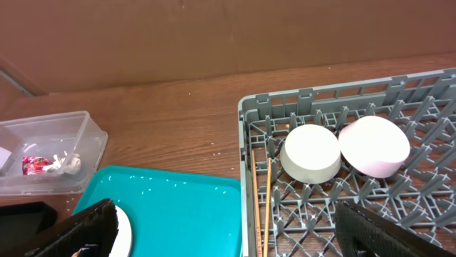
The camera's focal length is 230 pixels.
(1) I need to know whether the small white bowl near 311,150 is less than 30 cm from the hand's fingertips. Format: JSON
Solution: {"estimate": false}
